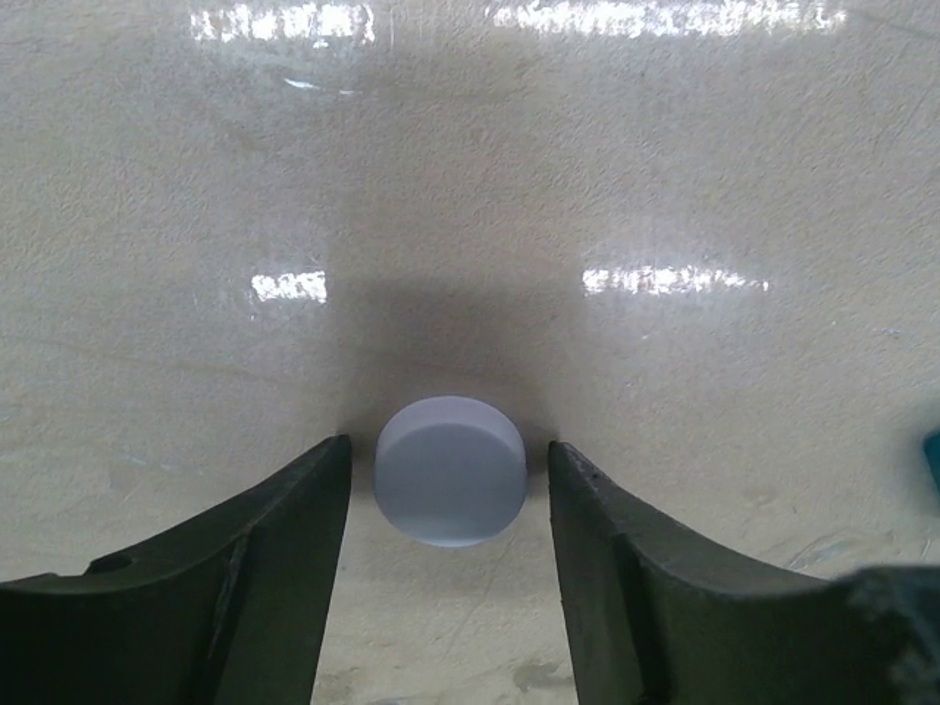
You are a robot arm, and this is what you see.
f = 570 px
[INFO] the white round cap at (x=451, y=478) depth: 5.4 inches
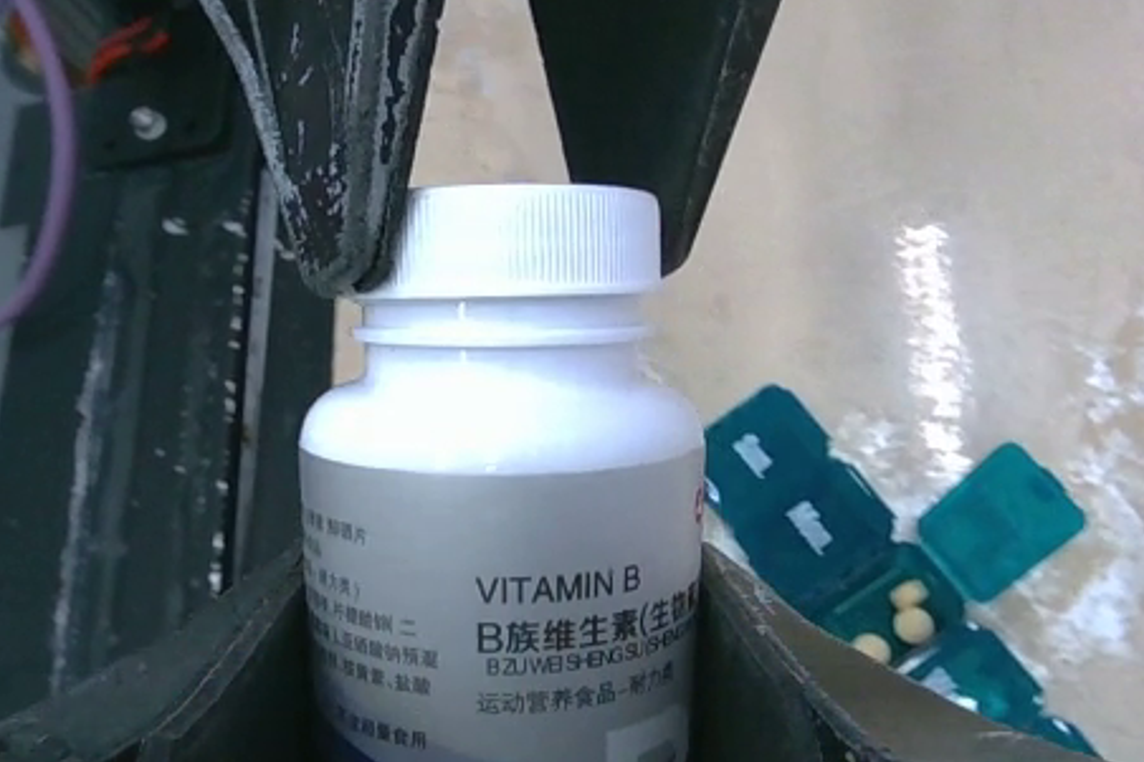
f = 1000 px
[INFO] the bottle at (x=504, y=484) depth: 4.0 inches
